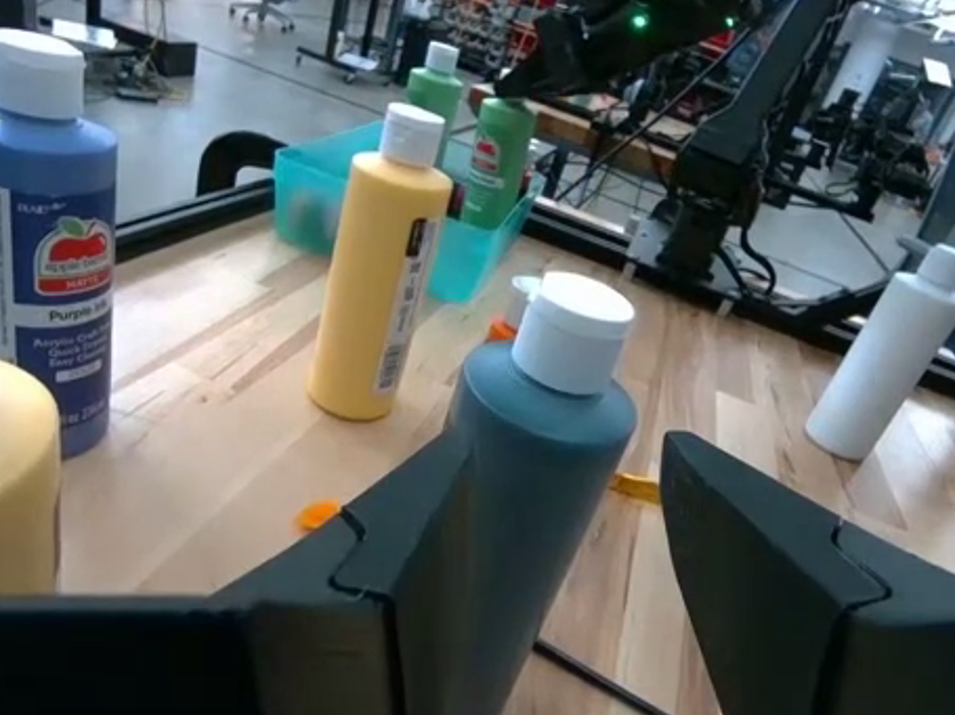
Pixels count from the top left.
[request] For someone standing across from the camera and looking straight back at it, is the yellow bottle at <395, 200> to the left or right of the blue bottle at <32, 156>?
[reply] left
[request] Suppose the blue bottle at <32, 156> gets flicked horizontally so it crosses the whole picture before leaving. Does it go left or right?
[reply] right
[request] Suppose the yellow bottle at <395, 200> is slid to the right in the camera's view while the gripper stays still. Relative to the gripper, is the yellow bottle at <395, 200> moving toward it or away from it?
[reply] toward it
